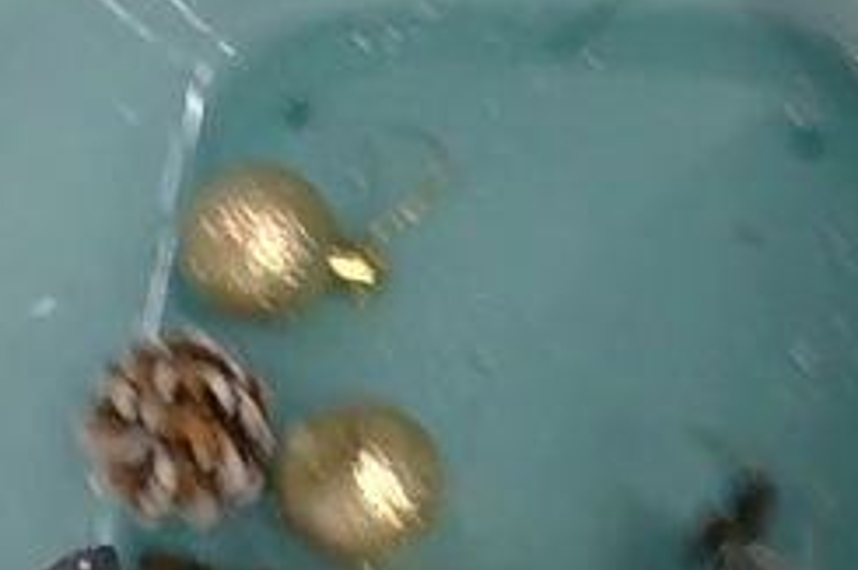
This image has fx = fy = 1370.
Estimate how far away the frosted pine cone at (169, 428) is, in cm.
31.9
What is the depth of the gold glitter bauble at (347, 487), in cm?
30.6
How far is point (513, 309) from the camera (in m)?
0.33
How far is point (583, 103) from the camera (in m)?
0.34
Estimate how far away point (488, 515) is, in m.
0.33
